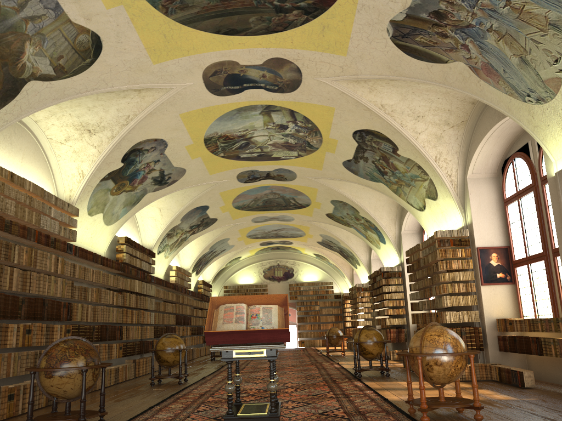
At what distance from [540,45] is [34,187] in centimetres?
1030

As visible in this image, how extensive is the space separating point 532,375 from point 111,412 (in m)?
8.58

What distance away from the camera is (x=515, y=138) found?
476 inches

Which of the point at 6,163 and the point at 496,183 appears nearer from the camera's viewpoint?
the point at 6,163

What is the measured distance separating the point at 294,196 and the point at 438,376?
51.6ft

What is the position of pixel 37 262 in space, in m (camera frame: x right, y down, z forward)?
(-5.50, 0.95, 10.97)

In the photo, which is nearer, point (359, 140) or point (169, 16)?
point (169, 16)

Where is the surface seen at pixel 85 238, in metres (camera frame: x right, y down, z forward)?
(-5.97, 0.57, 14.85)

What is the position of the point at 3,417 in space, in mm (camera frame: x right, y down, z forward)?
(-4952, 3525, 8686)

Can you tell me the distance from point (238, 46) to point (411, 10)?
12.5ft

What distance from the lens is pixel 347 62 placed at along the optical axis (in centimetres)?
1087

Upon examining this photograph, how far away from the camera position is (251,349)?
281 inches

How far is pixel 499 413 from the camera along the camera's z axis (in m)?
7.63

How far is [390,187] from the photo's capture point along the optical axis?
16.7m

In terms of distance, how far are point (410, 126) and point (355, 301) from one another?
17767 millimetres

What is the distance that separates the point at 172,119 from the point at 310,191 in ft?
30.4

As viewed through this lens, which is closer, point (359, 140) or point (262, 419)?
point (262, 419)

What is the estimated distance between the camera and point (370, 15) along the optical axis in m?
9.12

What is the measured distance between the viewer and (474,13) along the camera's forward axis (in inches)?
315

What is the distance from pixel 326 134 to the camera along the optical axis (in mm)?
14953

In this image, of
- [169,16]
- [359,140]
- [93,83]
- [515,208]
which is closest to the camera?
[169,16]

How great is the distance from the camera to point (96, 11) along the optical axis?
8.62 metres

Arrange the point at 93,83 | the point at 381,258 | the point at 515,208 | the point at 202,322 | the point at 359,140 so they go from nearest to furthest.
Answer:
the point at 93,83 < the point at 515,208 < the point at 359,140 < the point at 381,258 < the point at 202,322
